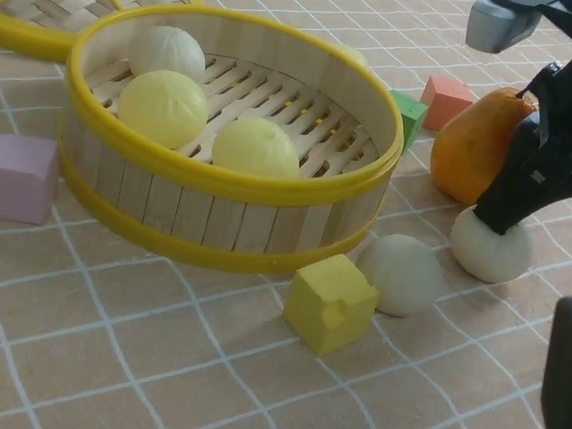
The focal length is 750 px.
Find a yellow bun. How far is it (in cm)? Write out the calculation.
Location: (160, 100)
Edge pixels: (127, 86), (204, 126)
Apparent span = √((204 - 127)² + (126 - 86)²) = 87 px
True span ≈ 5.3 cm
Depth = focal length · true span / apparent span = 750 · 5.3 / 87 = 45.7 cm
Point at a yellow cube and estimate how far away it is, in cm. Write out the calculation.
Location: (331, 301)
Edge pixels: (301, 269), (357, 338)
Apparent span = √((357 - 301)² + (338 - 269)²) = 89 px
True span ≈ 5.0 cm
Depth = focal length · true span / apparent span = 750 · 5.0 / 89 = 42.1 cm
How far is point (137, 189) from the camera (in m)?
0.418
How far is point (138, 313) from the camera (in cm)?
39.0
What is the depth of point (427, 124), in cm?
65.8
